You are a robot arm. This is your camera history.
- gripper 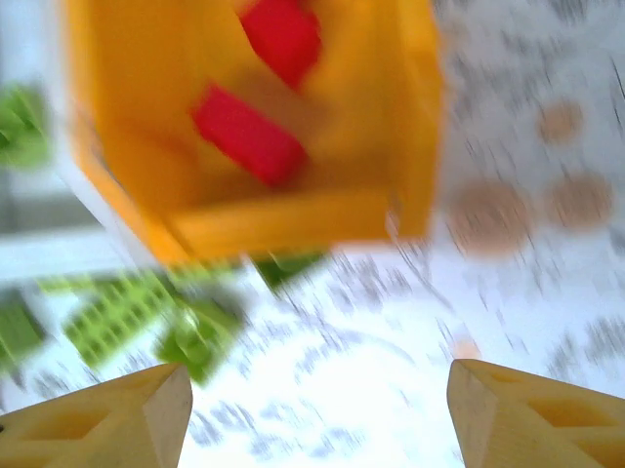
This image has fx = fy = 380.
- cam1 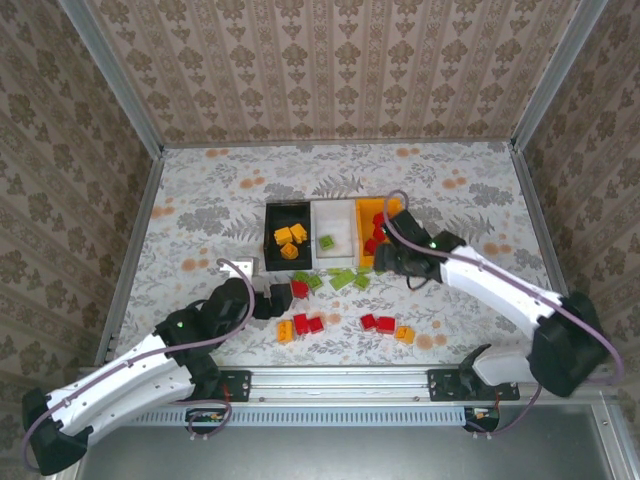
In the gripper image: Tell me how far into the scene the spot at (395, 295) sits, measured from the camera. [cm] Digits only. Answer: 19.1
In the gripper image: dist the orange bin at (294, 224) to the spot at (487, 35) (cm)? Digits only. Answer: 13.3
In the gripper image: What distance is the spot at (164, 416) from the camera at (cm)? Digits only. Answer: 7.9
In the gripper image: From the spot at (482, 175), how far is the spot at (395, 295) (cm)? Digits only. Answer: 7.2
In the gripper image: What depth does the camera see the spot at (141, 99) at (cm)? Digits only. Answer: 15.3
